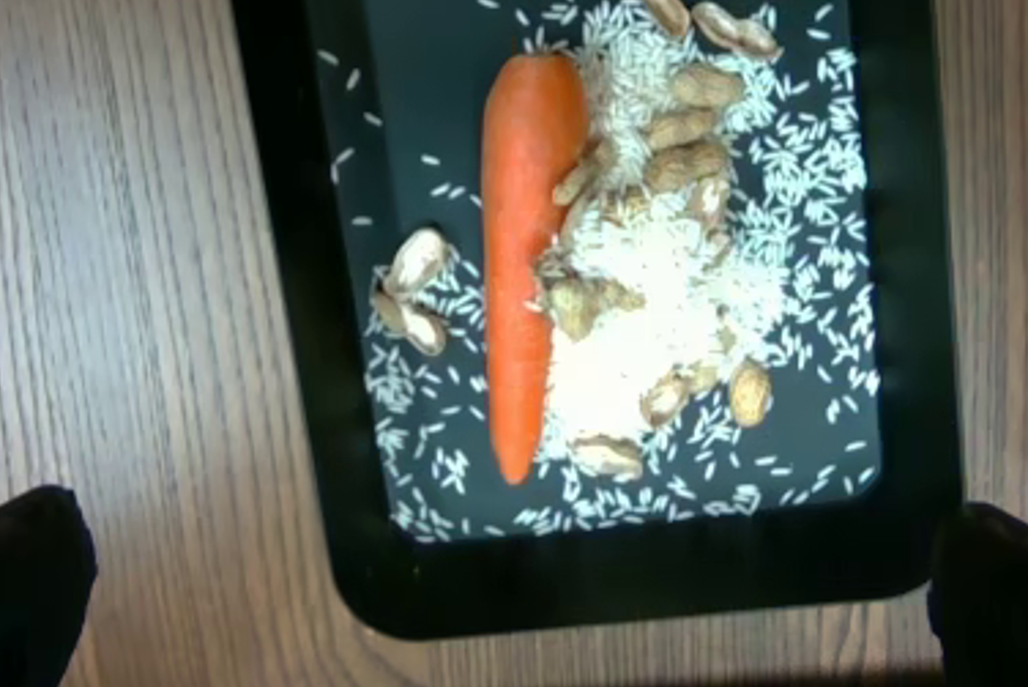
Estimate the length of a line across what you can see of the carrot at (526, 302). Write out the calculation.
Physical span ~ 13.6 cm
Edges: (517, 483), (539, 57)
Span in pixels = sqrt((539 - 517)**2 + (483 - 57)**2) = 427 px
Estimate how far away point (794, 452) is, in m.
0.29
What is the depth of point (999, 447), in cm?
29.2
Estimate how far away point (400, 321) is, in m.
0.29
